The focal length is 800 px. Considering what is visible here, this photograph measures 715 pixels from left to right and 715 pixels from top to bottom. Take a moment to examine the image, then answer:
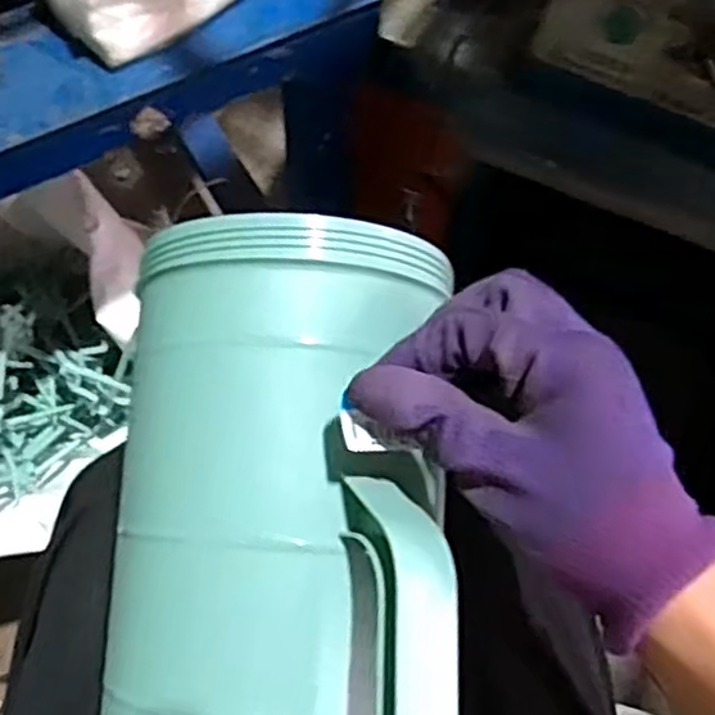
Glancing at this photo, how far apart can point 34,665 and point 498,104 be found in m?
0.51

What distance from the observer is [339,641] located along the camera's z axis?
0.31 metres

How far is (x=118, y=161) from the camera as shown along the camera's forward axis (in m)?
1.26

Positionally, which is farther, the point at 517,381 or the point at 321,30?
the point at 321,30

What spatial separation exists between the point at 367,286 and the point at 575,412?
12.1 centimetres

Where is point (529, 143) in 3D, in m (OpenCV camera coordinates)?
(0.134, -0.169, 0.642)

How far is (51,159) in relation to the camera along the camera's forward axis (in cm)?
50.4

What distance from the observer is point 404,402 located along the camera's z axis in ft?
0.93

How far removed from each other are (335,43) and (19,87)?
0.22 m

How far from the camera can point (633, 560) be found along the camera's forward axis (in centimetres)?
26.0

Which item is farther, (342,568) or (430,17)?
(430,17)

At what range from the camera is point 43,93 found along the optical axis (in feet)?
1.63

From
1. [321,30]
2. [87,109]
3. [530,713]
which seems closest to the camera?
[530,713]

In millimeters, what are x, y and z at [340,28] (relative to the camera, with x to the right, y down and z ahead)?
(-12, -231, 559)

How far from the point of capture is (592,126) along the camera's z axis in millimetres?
620

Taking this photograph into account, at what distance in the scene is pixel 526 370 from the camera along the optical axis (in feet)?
0.93

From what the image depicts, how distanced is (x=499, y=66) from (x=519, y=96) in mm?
28

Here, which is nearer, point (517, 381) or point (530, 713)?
point (517, 381)

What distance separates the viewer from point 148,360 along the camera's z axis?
360 millimetres

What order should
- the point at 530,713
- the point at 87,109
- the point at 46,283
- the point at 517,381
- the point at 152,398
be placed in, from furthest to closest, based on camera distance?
the point at 46,283
the point at 87,109
the point at 530,713
the point at 152,398
the point at 517,381

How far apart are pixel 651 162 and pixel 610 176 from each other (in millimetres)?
31

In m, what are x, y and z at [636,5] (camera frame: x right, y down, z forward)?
(0.183, -0.233, 0.545)
